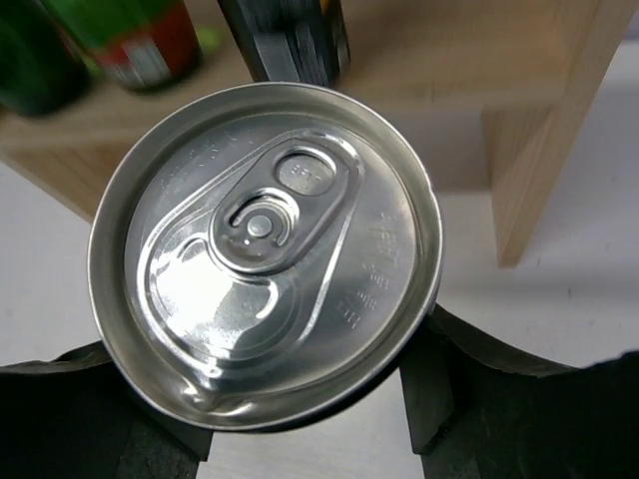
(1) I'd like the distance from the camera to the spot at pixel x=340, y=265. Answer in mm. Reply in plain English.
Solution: In this image, the depth of the spot at pixel x=340, y=265 is roughly 91 millimeters.
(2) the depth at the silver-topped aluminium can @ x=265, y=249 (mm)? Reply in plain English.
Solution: The camera sees the silver-topped aluminium can @ x=265, y=249 at a depth of 90 millimeters.
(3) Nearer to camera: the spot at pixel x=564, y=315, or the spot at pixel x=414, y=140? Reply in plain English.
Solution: Between the spot at pixel x=564, y=315 and the spot at pixel x=414, y=140, the one more in the foreground is the spot at pixel x=564, y=315.
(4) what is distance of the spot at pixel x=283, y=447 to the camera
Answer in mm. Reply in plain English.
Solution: From the lens, the spot at pixel x=283, y=447 is about 70 millimeters away.
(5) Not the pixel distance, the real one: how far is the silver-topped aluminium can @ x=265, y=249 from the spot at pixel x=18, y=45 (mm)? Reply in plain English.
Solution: distance from the silver-topped aluminium can @ x=265, y=249 to the spot at pixel x=18, y=45 is roughly 246 millimeters
